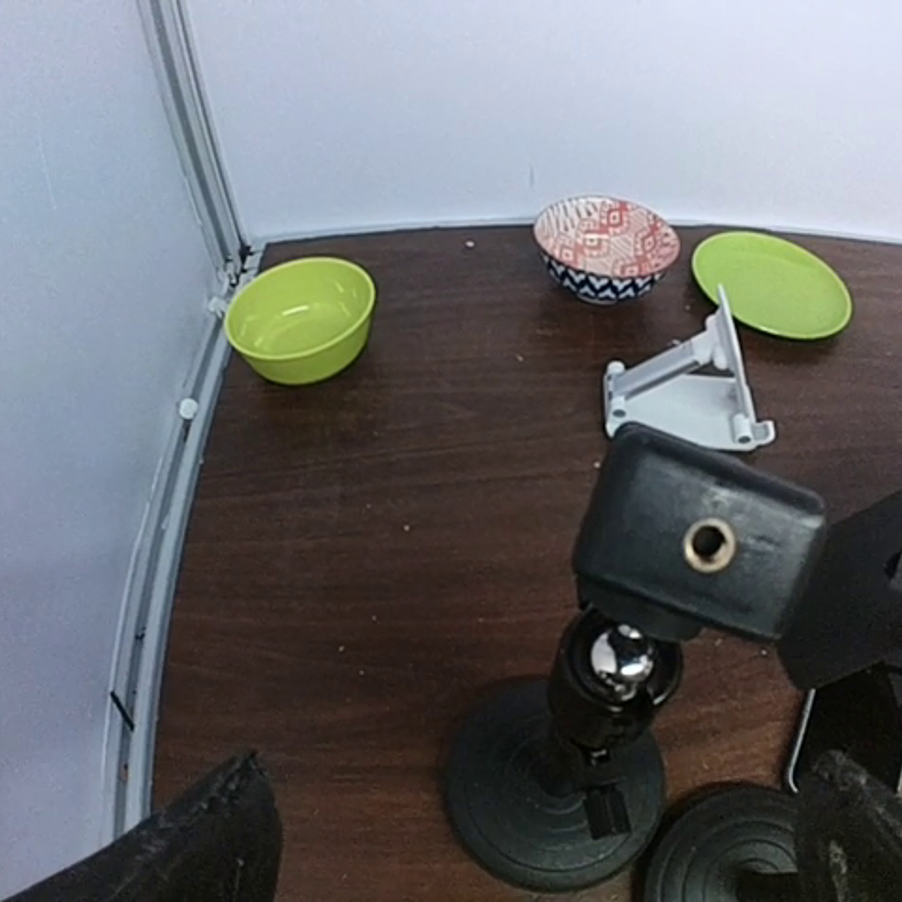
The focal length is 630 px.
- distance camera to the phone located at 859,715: 31 cm
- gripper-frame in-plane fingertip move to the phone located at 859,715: 19 cm to the right, then 17 cm down
